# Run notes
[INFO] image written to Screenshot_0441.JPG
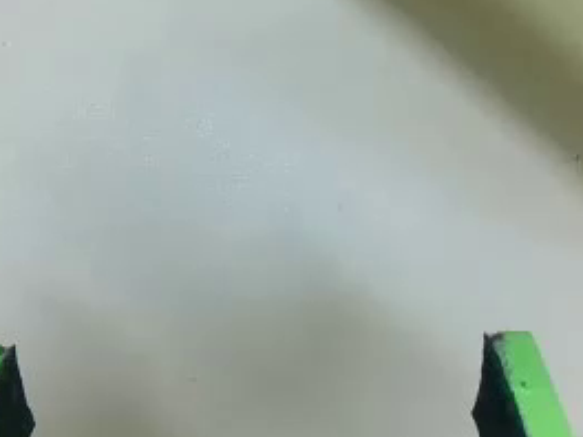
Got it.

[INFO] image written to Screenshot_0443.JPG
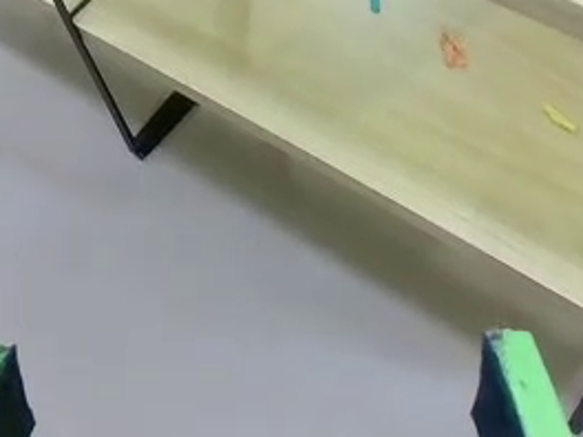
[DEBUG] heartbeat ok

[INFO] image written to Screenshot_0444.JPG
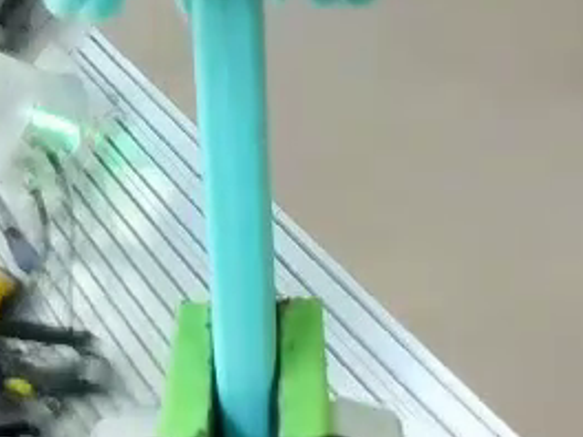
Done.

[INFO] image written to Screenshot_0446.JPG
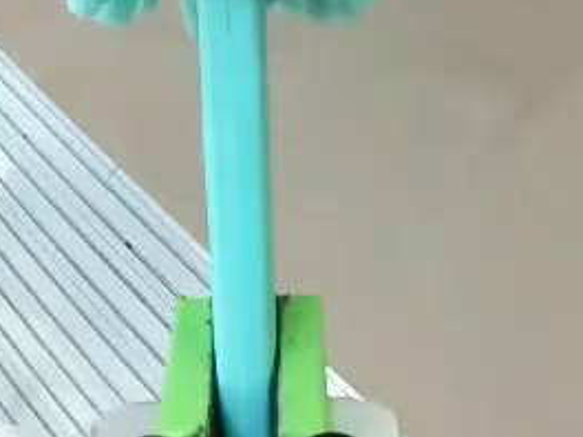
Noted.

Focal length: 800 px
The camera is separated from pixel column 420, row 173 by 60 centimetres.
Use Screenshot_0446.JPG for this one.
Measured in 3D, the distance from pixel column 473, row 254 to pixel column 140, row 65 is 35 centimetres.
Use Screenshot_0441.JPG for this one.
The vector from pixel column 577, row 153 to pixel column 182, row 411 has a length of 16 centimetres.
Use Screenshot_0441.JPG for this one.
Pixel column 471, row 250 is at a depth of 26 centimetres.
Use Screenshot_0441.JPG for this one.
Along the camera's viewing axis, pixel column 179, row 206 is 24 centimetres out.
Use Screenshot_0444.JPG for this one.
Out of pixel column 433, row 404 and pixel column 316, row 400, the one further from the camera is pixel column 433, row 404.
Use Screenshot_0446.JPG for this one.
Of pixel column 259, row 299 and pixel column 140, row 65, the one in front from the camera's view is pixel column 259, row 299.
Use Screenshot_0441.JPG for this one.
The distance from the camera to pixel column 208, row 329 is 25 centimetres.
